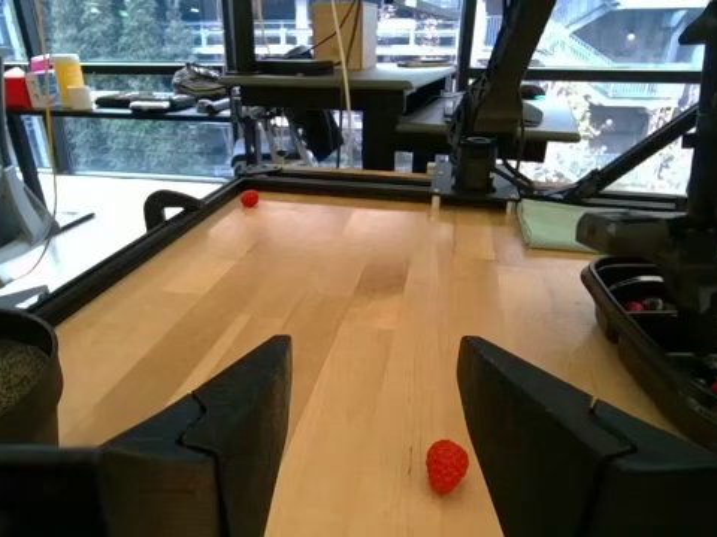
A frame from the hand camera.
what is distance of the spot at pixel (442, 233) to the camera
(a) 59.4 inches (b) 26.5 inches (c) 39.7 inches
(b) 26.5 inches
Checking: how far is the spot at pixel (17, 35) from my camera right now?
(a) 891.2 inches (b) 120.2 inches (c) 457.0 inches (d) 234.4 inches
(b) 120.2 inches
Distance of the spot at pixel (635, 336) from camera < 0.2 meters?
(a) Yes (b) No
(b) No
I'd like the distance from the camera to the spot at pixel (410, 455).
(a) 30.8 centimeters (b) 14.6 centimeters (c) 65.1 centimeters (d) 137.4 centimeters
(a) 30.8 centimeters
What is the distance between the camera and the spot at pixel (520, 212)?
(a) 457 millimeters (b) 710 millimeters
(b) 710 millimeters
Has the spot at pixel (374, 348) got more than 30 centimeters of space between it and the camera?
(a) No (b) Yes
(b) Yes
